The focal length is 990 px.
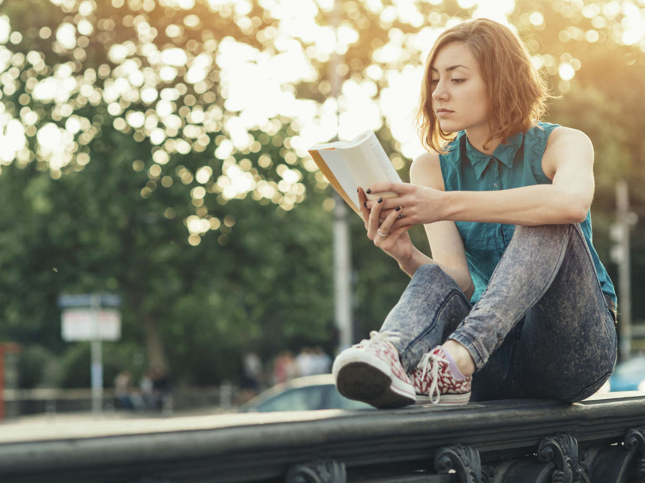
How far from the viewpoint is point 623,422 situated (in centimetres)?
300

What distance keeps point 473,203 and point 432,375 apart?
48 centimetres

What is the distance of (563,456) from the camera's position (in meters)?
2.62

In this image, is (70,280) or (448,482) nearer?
(448,482)

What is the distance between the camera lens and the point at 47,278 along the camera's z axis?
2492 cm

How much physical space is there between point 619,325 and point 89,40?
2107 centimetres

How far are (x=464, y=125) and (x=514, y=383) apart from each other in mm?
797

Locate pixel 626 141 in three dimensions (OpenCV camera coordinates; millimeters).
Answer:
(7586, -2494, 25001)

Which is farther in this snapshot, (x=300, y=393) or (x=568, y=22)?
(x=568, y=22)

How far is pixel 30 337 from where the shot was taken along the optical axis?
47.8 m

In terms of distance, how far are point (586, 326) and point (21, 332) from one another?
47.0 m

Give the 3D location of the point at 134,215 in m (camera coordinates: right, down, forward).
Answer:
(-4.41, -0.62, 23.00)

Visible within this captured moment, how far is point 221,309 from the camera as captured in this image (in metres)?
31.5

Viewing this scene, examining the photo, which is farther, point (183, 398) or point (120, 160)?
point (183, 398)

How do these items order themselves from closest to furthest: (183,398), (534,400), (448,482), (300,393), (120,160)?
(448,482), (534,400), (300,393), (120,160), (183,398)

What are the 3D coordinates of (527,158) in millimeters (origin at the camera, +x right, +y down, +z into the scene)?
(609, -249, 2969)

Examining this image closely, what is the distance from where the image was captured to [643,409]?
119 inches

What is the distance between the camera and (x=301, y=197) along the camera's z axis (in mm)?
25029

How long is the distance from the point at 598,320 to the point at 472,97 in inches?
29.5

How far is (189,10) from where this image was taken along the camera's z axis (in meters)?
23.1

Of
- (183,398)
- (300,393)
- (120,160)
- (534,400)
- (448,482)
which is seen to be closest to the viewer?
(448,482)

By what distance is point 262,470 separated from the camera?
1.80 m

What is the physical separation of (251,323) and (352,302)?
9.79 m
